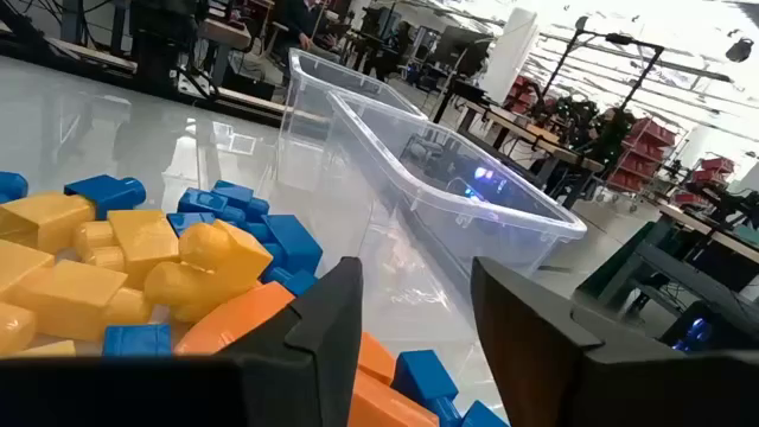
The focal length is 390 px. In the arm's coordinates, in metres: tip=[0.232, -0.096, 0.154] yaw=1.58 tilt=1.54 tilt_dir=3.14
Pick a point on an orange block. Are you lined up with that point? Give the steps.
Orange block: pixel (237, 320)
Going straight down, the gripper lands: below the image
Error right in the image ~ -0.053 m
Error up in the image ~ 0.099 m
Image right, in the arm's axes = (cos(yaw), sin(yaw)) = (cos(1.58), sin(1.58)) = (-0.009, 1.000)
Image up, in the arm's axes = (-sin(yaw), cos(yaw)) = (-1.000, -0.009)
Move = error right * image right + error up * image up = -0.053 * (-0.009, 1.000) + 0.099 * (-1.000, -0.009) = (-0.099, -0.054) m
Goal = tip + move = (0.232, -0.096) + (-0.099, -0.054) = (0.133, -0.150) m
Distance to move = sqrt((-0.099)**2 + (-0.054)**2) = 0.113 m
Lined up (within 0.02 m)? 0.113 >= 0.02, so no
